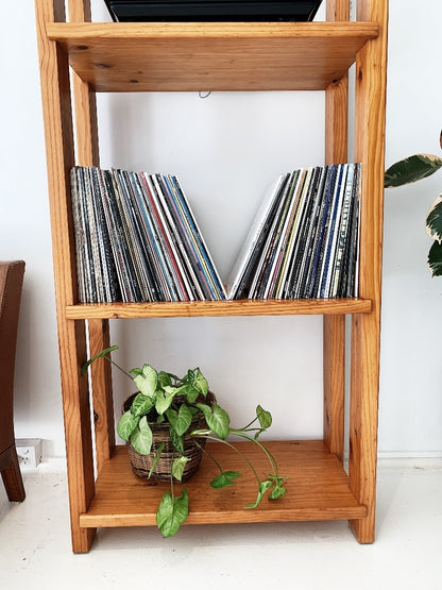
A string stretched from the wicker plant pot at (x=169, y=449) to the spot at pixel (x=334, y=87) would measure 1.03 m.
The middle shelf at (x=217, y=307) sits 1.85 m from the camera.
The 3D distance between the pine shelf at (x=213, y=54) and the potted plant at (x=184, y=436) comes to 0.91 m.
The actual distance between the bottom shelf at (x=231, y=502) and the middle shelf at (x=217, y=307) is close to 0.48 m.
